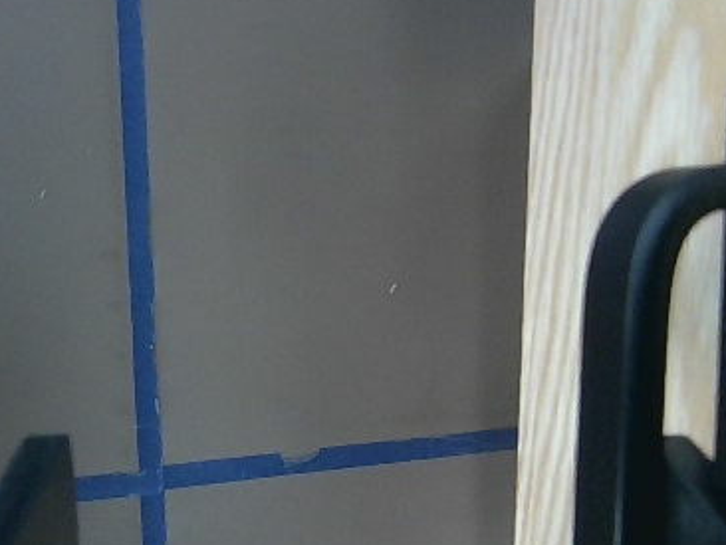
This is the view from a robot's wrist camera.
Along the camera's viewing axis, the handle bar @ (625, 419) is 14 cm out.
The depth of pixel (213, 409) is 37 cm.
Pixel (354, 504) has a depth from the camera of 39 cm.
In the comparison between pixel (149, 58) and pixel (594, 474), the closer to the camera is pixel (594, 474).
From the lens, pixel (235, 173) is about 37 cm away.
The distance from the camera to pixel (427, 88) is 39 cm.
